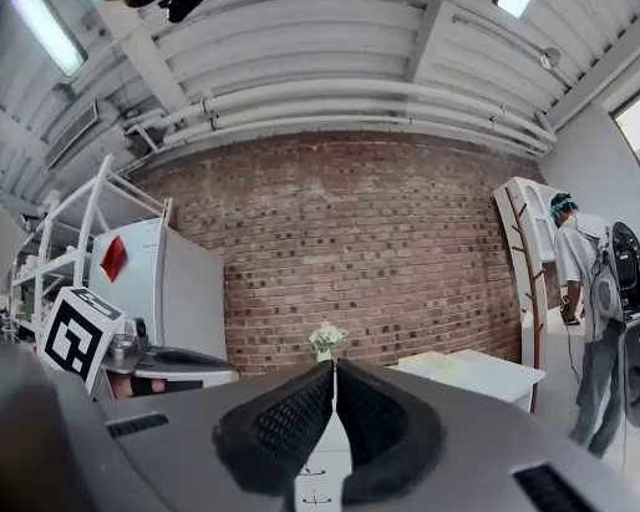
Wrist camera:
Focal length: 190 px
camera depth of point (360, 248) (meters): 1.17
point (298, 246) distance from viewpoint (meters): 1.19
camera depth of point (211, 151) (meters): 1.43
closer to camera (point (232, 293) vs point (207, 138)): point (232, 293)
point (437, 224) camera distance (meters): 1.19
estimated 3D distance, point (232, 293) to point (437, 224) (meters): 1.47
